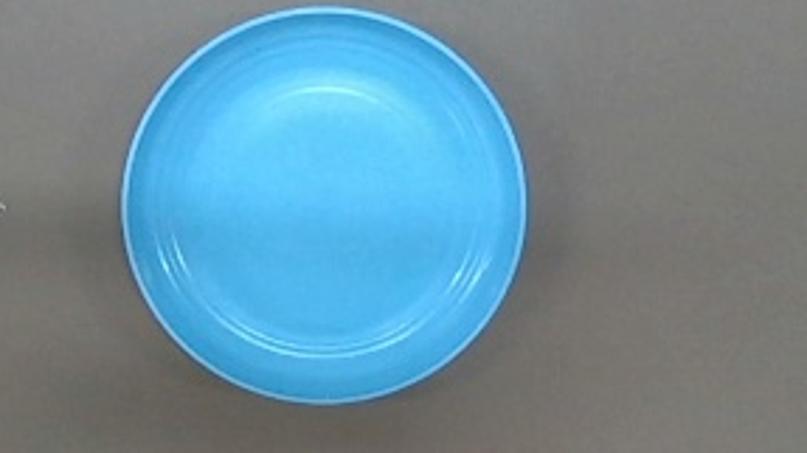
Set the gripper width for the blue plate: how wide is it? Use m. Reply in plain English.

Approximately 0.199 m.

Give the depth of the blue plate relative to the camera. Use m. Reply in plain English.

Approximately 0.553 m.

